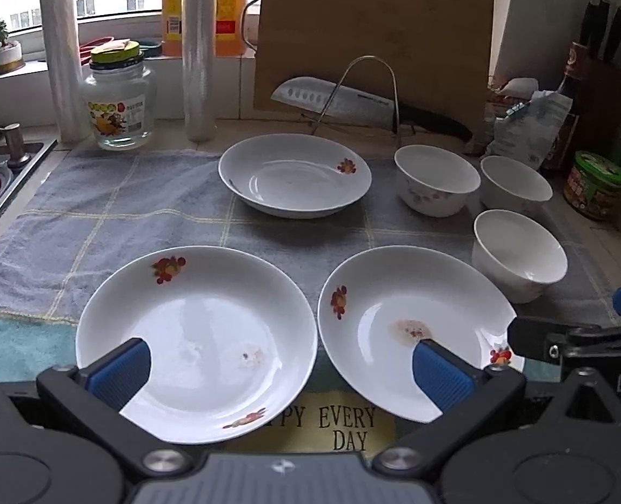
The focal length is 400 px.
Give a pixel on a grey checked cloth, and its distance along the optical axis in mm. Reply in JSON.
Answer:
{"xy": [114, 208], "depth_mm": 433}

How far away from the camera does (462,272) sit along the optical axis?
0.376 metres

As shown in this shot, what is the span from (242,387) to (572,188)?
59.9cm

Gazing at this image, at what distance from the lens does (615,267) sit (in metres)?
0.463

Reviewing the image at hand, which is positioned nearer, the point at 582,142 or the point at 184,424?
the point at 184,424

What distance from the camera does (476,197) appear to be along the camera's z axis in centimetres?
54.1

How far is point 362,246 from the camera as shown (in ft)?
1.417

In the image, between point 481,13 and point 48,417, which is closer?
point 48,417

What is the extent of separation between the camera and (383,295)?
37.2cm

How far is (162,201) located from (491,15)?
0.566m

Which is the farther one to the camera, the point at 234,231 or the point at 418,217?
the point at 418,217

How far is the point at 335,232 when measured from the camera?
44.6 centimetres

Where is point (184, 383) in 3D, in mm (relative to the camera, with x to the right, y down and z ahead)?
(-94, 100, 281)

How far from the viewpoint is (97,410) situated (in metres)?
0.071

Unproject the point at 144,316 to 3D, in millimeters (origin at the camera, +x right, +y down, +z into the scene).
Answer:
(-141, 56, 319)

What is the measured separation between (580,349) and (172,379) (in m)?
0.268

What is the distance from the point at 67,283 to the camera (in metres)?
0.339

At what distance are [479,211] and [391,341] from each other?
0.274 m
